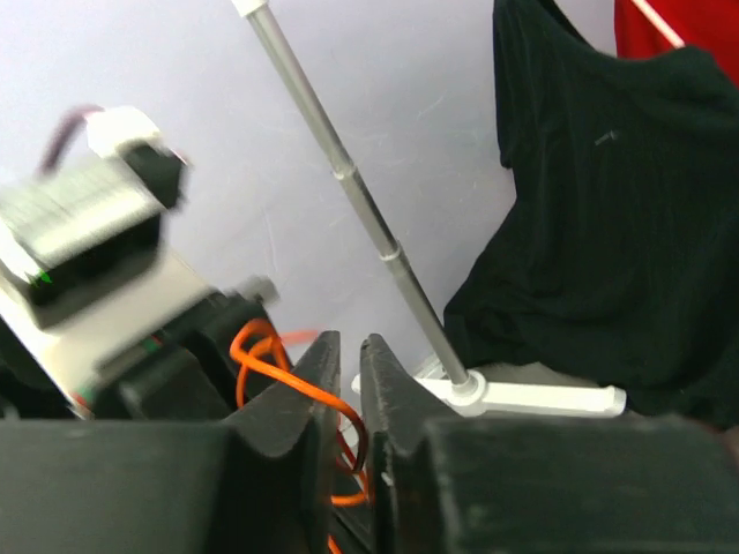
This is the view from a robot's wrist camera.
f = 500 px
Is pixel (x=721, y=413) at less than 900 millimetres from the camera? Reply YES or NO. YES
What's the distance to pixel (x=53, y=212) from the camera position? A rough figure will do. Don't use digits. One hundred twenty-three millimetres
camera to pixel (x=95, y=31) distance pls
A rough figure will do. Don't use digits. Four hundred seventy-four millimetres
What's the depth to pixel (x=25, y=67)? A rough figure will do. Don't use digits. Four hundred sixty-six millimetres
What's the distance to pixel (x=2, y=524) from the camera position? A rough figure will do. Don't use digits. Twenty-nine millimetres
